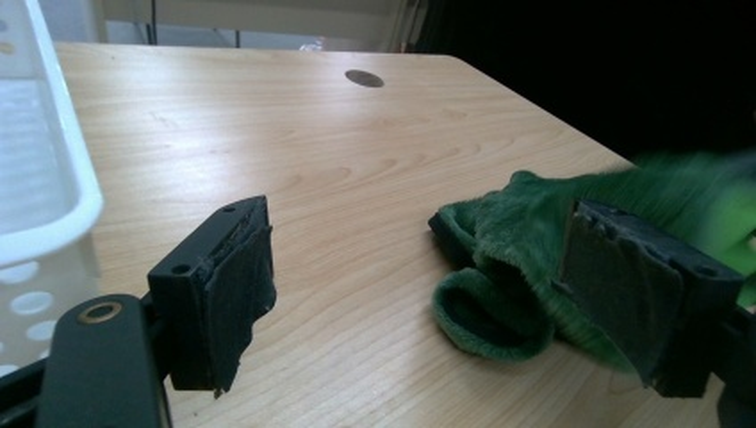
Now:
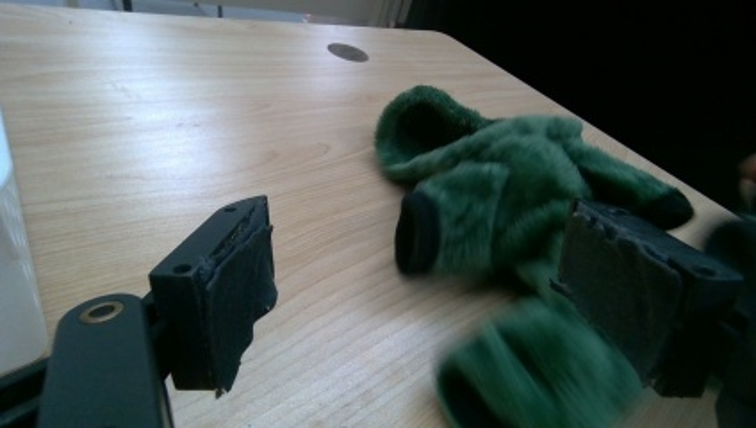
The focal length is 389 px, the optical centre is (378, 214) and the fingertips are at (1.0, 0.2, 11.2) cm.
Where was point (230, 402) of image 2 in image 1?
[268, 407]
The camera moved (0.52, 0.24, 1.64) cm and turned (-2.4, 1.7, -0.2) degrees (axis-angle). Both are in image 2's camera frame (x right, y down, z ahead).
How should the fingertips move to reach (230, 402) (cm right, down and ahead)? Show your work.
Match in image 1: (268, 407)
Lens distortion: small
With the camera's turn undone = (268, 407) rotated by (2.4, -1.7, 0.2) degrees = (257, 388)
Shift in x = 257 - 230 = 27 px
Pixels from centre = 257 - 378 = -121 px
Depth = (focal length * move right - pixels from centre * move ahead) / shift = (389 * 0.52 - (-121) * 1.64) / 27 = (202.28 - (-198.44)) / 27 = 400.72 / 27 = 14.8 cm
Right of the camera = (x - centre x) * depth / focal length = (230 - 378) * 14.8 / 389 = -5.6 cm
Down from the camera = (y - centre y) * depth / focal length = (402 - 214) * 14.8 / 389 = 7.2 cm
From the fingertips = (right, down, depth) - fingertips = (-5.6, 7.2, 14.8) - (1.0, 0.2, 11.2) = (-6.6, 7.0, 3.6) cm
If I closed now, would that point be between the fingertips? no
